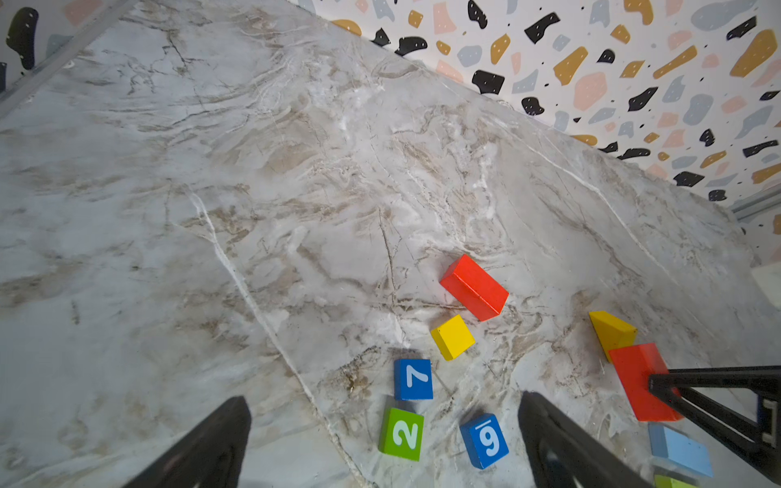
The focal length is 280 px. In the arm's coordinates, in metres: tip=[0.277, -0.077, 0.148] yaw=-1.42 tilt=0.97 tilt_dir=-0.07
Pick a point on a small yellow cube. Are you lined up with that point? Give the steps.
Small yellow cube: at (454, 339)
Where the gripper would land if it went straight down: (326, 412)
Error right in the image: about 0.112 m
Error up in the image: about 0.055 m
Image right, in the arm's axes = (cos(yaw), sin(yaw)) = (cos(-1.42), sin(-1.42)) = (0.150, -0.989)
Image up, in the arm's axes = (-sin(yaw), cos(yaw)) = (0.989, 0.150)
Move = error right * image right + error up * image up = 0.112 * (0.150, -0.989) + 0.055 * (0.989, 0.150) = (0.071, -0.103) m
Target = tip + move = (0.277, -0.077) + (0.071, -0.103) = (0.348, -0.180) m
Distance to move = sqrt(0.071^2 + (-0.103)^2) = 0.125 m
Lined up (within 0.02 m)? 0.125 >= 0.02, so no
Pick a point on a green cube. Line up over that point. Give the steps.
Green cube: at (402, 425)
Where the gripper would land if it went straight down: (326, 412)
Error right in the image: about 0.058 m
Error up in the image: about -0.010 m
Image right, in the arm's axes = (cos(yaw), sin(yaw)) = (cos(-1.42), sin(-1.42)) = (0.150, -0.989)
Image up, in the arm's axes = (-sin(yaw), cos(yaw)) = (0.989, 0.150)
Move = error right * image right + error up * image up = 0.058 * (0.150, -0.989) + (-0.010) * (0.989, 0.150) = (-0.001, -0.059) m
Target = tip + move = (0.277, -0.077) + (-0.001, -0.059) = (0.276, -0.136) m
Distance to move = sqrt((-0.001)^2 + (-0.059)^2) = 0.059 m
Already lined up (within 0.02 m)? 0.059 >= 0.02, so no
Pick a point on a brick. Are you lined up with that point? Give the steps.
Brick: at (467, 282)
Where the gripper would land if it went straight down: (326, 412)
Error right in the image: about 0.126 m
Error up in the image: about 0.105 m
Image right, in the arm's axes = (cos(yaw), sin(yaw)) = (cos(-1.42), sin(-1.42)) = (0.150, -0.989)
Image up, in the arm's axes = (-sin(yaw), cos(yaw)) = (0.989, 0.150)
Move = error right * image right + error up * image up = 0.126 * (0.150, -0.989) + 0.105 * (0.989, 0.150) = (0.123, -0.109) m
Target = tip + move = (0.277, -0.077) + (0.123, -0.109) = (0.400, -0.186) m
Distance to move = sqrt(0.123^2 + (-0.109)^2) = 0.164 m
Lined up (within 0.02 m)? 0.164 >= 0.02, so no
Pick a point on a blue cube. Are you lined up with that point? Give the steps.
Blue cube: at (481, 432)
Where the gripper would land if it went straight down: (326, 412)
Error right in the image: about 0.130 m
Error up in the image: about -0.017 m
Image right, in the arm's axes = (cos(yaw), sin(yaw)) = (cos(-1.42), sin(-1.42)) = (0.150, -0.989)
Image up, in the arm's axes = (-sin(yaw), cos(yaw)) = (0.989, 0.150)
Move = error right * image right + error up * image up = 0.130 * (0.150, -0.989) + (-0.017) * (0.989, 0.150) = (0.003, -0.131) m
Target = tip + move = (0.277, -0.077) + (0.003, -0.131) = (0.280, -0.208) m
Distance to move = sqrt(0.003^2 + (-0.131)^2) = 0.131 m
Lined up (within 0.02 m)? 0.131 >= 0.02, so no
